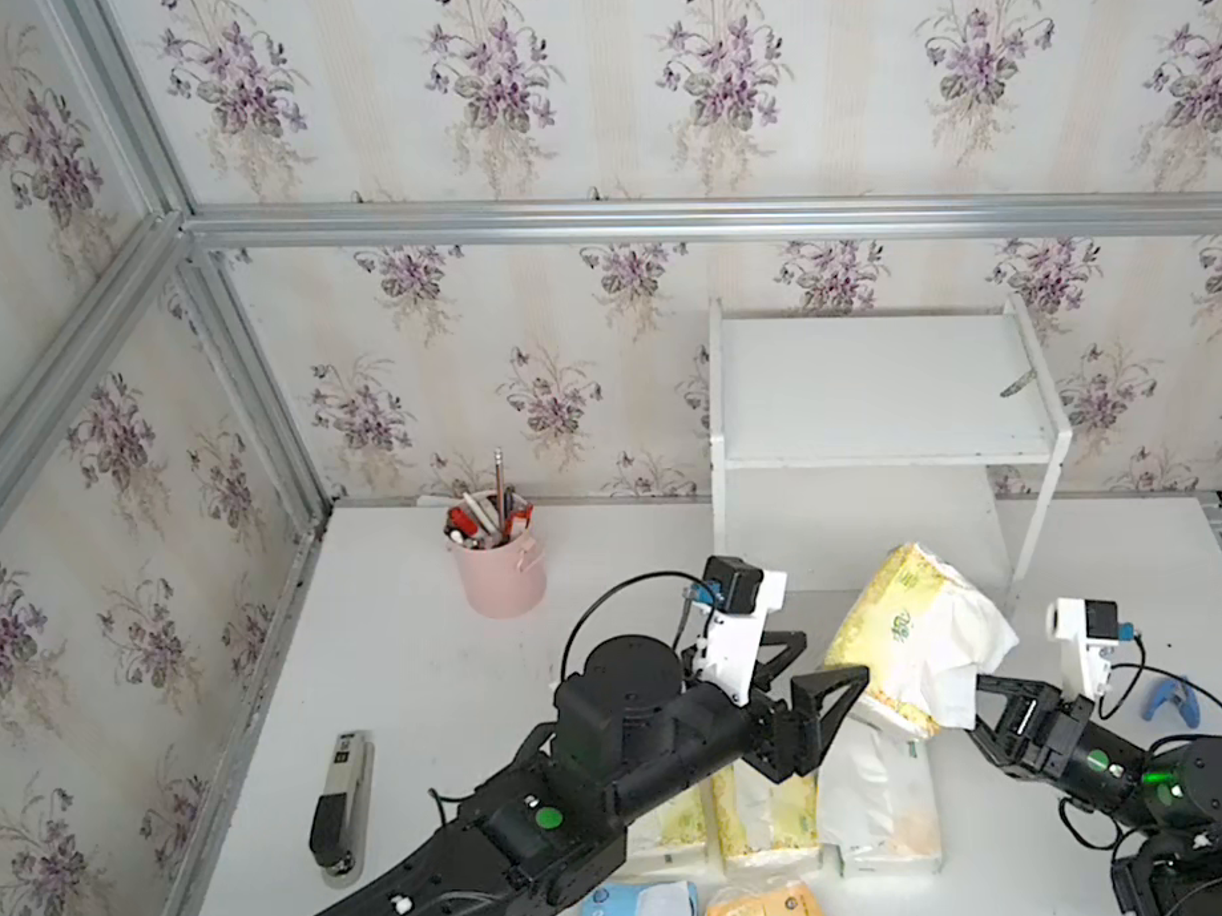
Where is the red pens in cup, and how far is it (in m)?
(482, 521), 1.070 m
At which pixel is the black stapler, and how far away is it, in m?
(342, 832), 0.882 m
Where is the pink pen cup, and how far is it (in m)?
(511, 577), 1.057 m
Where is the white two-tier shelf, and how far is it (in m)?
(849, 439), 0.807 m
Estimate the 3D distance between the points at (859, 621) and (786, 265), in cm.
49.7
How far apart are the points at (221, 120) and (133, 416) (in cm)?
28.6
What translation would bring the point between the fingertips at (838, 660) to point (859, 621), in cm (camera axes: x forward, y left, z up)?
-0.4, -1.5, 2.8
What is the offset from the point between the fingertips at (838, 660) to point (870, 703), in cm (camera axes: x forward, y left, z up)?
-0.6, -2.3, -3.1
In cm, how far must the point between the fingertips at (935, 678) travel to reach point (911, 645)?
5.0
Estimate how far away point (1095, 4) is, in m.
0.850
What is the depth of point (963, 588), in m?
0.733
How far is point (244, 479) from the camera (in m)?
1.117
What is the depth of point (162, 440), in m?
0.959
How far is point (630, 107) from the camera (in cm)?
91.1
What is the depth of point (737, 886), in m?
0.877
